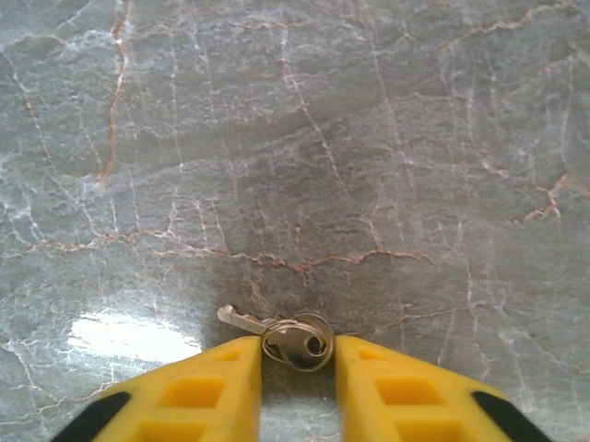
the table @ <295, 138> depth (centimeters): 8.6
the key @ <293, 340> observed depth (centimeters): 9.1
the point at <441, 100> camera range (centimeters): 8.3
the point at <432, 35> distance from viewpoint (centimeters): 8.1
